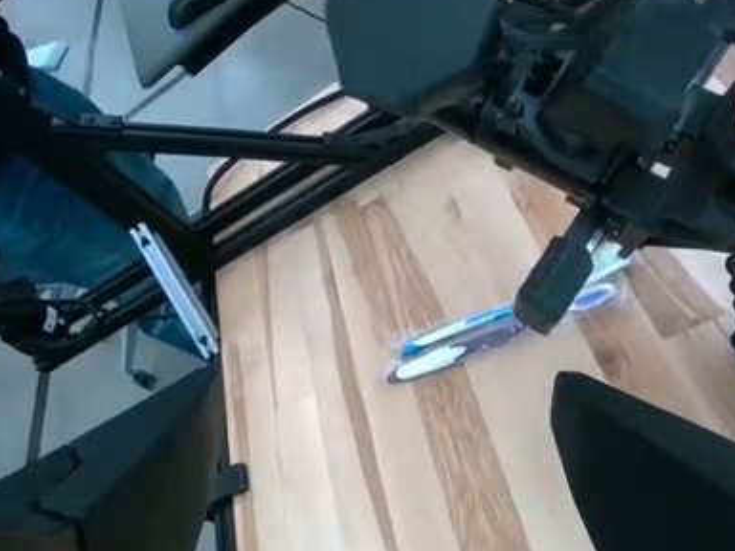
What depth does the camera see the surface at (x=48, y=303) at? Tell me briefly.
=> The surface at (x=48, y=303) appears at a camera distance of 74.5 cm.
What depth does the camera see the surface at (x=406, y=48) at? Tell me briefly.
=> The surface at (x=406, y=48) appears at a camera distance of 22.9 cm.
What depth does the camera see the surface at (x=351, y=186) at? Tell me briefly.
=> The surface at (x=351, y=186) appears at a camera distance of 64.6 cm.
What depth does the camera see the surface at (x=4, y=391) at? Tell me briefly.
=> The surface at (x=4, y=391) appears at a camera distance of 233.1 cm.
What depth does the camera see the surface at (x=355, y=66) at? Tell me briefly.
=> The surface at (x=355, y=66) appears at a camera distance of 23.5 cm.
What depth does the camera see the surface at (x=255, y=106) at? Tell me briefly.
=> The surface at (x=255, y=106) appears at a camera distance of 221.0 cm.
